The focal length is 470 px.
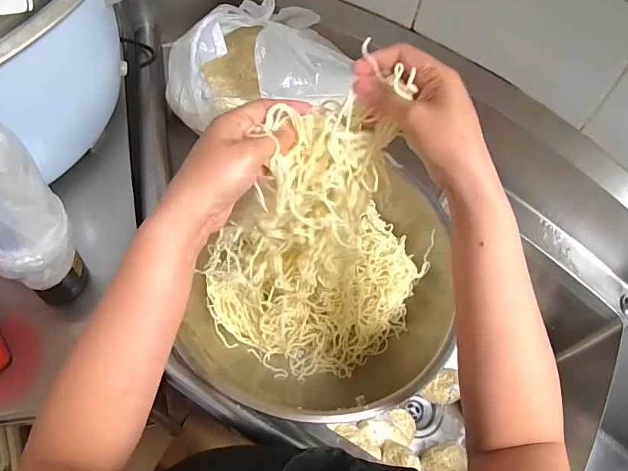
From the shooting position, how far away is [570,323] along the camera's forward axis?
80.5 cm

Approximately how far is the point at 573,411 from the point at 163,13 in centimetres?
108.6

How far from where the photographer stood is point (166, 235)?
0.307 meters

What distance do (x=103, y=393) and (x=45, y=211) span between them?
7.53 inches

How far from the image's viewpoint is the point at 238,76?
0.723 meters

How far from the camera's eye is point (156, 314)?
0.304m

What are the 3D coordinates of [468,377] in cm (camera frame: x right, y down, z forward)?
(12.3, 10.4, 34.1)

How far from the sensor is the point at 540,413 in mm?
317

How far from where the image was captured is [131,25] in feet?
2.565

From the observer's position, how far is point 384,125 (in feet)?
1.218

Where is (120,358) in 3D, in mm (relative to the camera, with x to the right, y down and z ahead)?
(-127, 80, 286)

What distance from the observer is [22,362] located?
1.527 feet

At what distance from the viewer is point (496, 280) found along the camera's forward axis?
31.9 centimetres

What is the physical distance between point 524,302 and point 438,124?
0.139 meters

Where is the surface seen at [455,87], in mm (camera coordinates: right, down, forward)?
(103, -107, 316)
